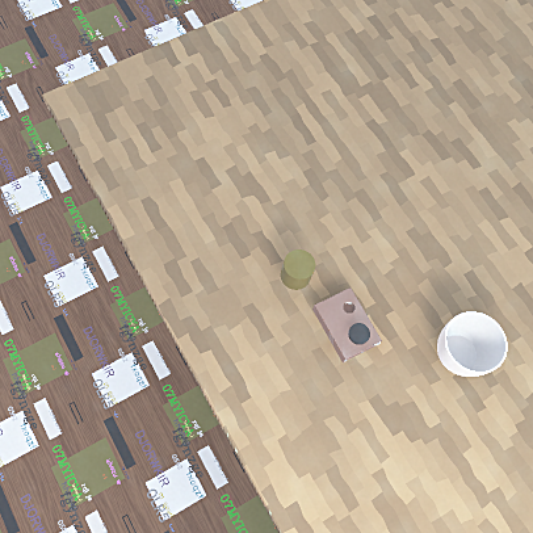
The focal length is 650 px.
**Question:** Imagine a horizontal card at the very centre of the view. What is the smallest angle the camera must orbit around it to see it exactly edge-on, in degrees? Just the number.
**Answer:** 69

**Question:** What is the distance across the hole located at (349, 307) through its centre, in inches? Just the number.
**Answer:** 0.7

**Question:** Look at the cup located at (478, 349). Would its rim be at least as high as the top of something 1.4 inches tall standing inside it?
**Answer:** Yes.

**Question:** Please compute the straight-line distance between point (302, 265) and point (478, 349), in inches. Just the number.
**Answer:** 10.9

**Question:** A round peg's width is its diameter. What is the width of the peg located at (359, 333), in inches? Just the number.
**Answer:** 1.2

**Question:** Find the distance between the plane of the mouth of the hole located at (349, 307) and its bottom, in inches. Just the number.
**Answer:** 0.3

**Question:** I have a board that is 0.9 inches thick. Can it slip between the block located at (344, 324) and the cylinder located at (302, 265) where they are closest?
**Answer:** Yes.

